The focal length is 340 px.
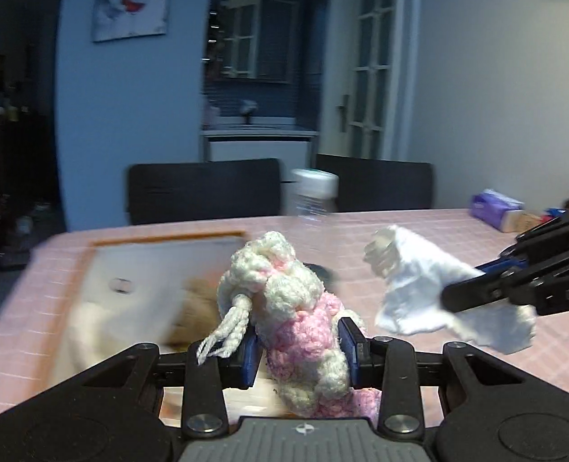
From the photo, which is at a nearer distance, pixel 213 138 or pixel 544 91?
pixel 544 91

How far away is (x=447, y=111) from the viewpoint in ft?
3.50

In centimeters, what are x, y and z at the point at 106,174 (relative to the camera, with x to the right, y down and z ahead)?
(-103.8, -33.7, 174.9)

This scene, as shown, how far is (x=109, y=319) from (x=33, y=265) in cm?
39.5

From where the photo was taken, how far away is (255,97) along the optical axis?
232.8cm

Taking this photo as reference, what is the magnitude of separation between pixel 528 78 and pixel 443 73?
1.269 ft

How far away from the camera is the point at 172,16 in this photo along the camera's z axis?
148.6cm

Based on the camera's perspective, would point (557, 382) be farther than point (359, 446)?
Yes

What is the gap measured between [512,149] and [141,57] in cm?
176.8

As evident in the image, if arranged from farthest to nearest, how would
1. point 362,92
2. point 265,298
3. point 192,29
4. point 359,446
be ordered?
point 362,92 > point 192,29 > point 265,298 > point 359,446

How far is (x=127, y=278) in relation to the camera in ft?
1.31

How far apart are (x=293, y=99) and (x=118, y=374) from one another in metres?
2.56

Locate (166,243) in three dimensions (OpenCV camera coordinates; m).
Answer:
(-0.145, 0.015, 0.398)

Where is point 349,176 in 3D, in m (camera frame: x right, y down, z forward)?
(0.185, -0.157, 0.948)

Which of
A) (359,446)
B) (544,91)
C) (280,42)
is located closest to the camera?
(359,446)

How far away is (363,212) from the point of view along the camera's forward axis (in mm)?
856

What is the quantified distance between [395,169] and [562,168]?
507 millimetres

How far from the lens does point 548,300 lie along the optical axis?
0.381 ft

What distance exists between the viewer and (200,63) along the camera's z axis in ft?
5.46

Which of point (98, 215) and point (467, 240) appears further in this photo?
point (98, 215)

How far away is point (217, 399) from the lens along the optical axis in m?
0.07

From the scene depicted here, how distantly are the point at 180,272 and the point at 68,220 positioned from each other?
1823 millimetres

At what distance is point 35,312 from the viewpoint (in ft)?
1.31
